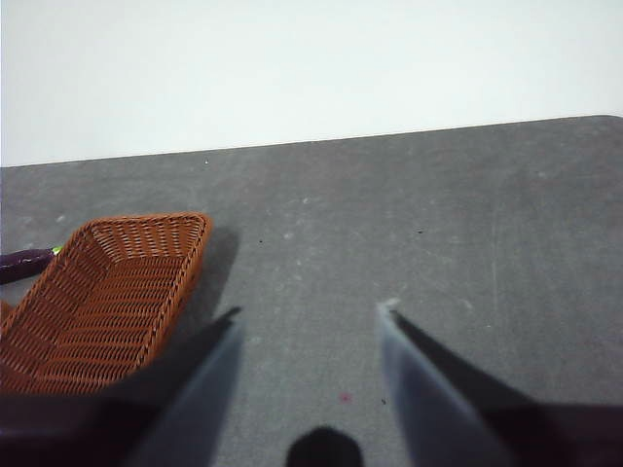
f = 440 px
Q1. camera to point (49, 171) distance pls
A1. 86.6 centimetres

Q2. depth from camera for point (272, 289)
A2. 54.3 centimetres

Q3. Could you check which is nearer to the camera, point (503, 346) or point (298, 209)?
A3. Point (503, 346)

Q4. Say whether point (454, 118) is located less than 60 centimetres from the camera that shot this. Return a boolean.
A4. False

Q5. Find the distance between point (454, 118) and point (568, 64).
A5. 18.8 centimetres

